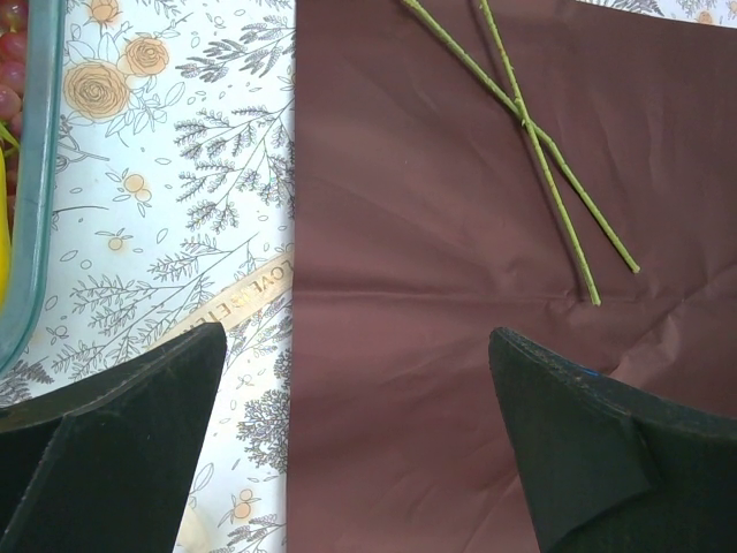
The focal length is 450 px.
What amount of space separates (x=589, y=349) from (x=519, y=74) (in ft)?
0.801

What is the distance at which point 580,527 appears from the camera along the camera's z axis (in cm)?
8.8

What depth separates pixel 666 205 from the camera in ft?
1.378

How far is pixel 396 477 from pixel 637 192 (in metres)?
0.331

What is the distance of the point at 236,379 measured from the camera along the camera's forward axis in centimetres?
31.5

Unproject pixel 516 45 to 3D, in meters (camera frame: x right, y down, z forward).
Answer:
(0.133, -0.200, 0.380)

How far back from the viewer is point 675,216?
0.423 meters

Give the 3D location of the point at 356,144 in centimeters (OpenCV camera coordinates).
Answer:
(-0.2, -10.3, 34.1)

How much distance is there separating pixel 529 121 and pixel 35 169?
346 millimetres

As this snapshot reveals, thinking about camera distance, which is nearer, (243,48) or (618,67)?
(243,48)

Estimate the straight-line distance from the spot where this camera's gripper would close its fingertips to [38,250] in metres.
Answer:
0.168

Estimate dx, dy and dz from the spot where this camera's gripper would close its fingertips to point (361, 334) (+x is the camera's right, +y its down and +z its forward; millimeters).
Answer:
(2, 22, 186)

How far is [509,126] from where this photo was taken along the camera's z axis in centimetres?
37.7

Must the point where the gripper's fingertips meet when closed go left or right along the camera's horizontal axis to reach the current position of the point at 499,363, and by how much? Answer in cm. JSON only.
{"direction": "right", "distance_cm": 4.4}

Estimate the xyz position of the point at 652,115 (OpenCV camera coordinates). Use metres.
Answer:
(0.274, -0.154, 0.418)

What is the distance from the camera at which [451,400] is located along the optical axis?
0.355 metres

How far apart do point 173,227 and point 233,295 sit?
0.061 m

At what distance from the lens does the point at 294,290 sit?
1.058ft

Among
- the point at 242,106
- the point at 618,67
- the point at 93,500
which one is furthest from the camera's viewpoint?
the point at 618,67

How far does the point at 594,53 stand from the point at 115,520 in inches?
18.86

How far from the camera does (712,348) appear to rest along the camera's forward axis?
429 millimetres

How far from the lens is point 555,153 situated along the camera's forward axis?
383mm

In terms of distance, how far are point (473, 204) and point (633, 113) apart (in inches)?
7.51

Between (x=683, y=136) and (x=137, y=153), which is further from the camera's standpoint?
(x=683, y=136)

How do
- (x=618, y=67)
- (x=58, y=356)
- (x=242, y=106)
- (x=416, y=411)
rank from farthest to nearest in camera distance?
(x=618, y=67) → (x=416, y=411) → (x=242, y=106) → (x=58, y=356)

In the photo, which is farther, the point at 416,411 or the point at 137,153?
the point at 416,411

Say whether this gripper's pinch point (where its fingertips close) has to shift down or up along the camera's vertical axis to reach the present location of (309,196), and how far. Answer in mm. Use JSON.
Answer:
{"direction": "up", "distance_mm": 79}
